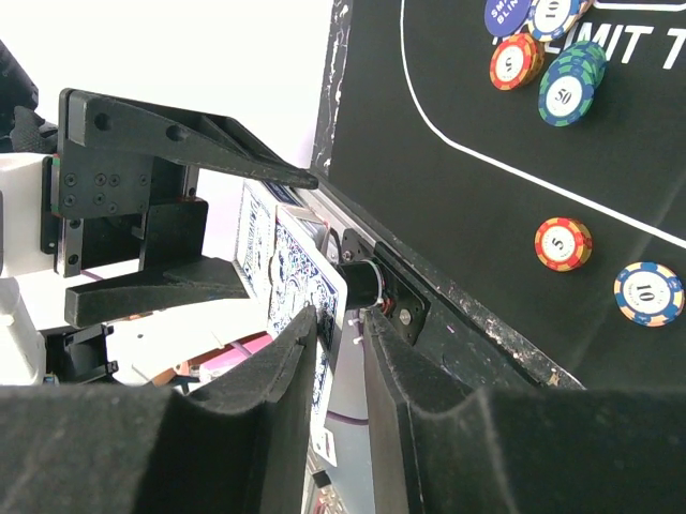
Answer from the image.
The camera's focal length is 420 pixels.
**Question:** camera to the surface at <341, 388> distance pls
(in meters) Format: JSON
**Answer:** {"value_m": 0.708}

**Question:** what depth is the surface at <427, 195> at
(in meters) Format: JSON
**Answer:** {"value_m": 0.466}

**Question:** The surface at <341, 388> from the surface at <427, 195>, distance? (in meters) Format: JSON
**Answer:** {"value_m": 0.387}

**Question:** depth of the surface at <470, 318>
(in meters) Format: JSON
**Answer:** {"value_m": 0.446}

